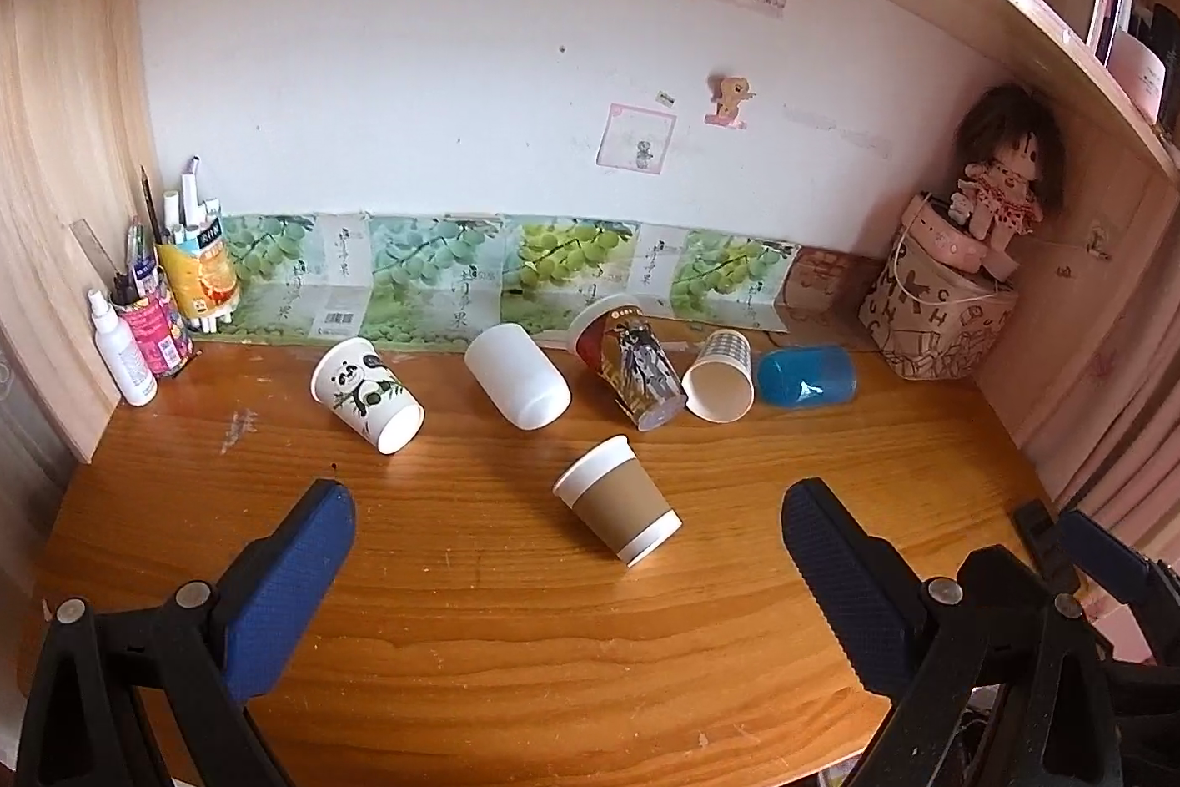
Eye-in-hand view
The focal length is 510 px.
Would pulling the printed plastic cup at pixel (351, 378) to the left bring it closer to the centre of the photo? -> no
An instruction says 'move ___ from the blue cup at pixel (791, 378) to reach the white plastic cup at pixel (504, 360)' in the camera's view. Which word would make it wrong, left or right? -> right
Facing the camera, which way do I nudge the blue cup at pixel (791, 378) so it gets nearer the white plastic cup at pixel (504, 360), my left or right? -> right
